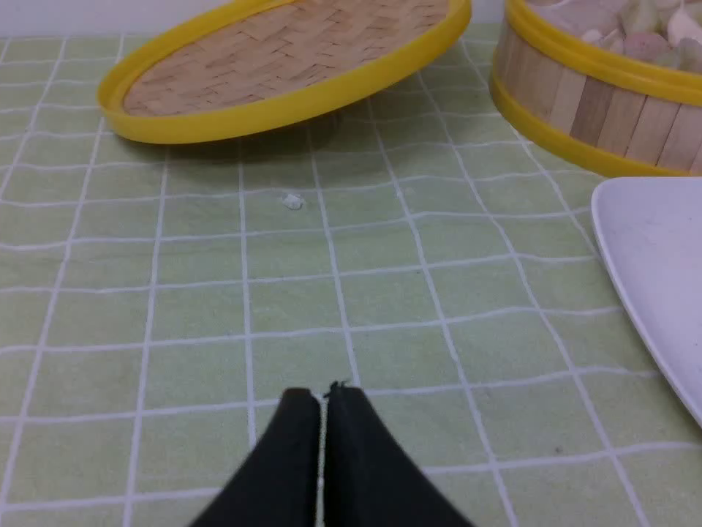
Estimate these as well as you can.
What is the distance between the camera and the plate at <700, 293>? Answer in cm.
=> approx. 34.2 cm
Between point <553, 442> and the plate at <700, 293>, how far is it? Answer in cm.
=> approx. 12.6 cm
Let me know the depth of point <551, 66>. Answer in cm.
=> approx. 42.0 cm
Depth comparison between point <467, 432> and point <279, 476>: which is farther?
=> point <467, 432>
